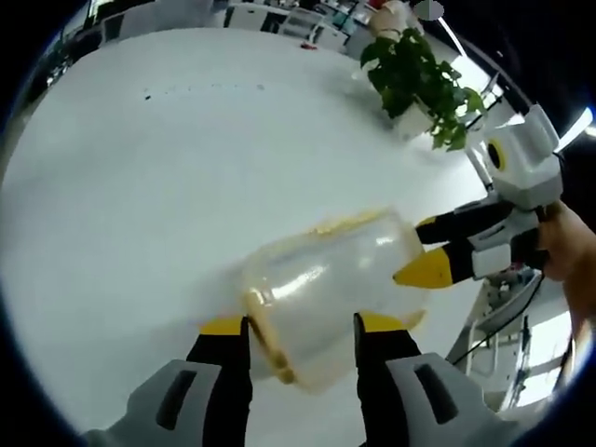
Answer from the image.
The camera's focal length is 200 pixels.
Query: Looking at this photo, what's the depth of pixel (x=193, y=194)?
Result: Around 18.1 cm.
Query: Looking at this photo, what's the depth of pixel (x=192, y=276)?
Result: Around 15.3 cm.
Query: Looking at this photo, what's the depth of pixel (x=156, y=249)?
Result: Around 14.6 cm.
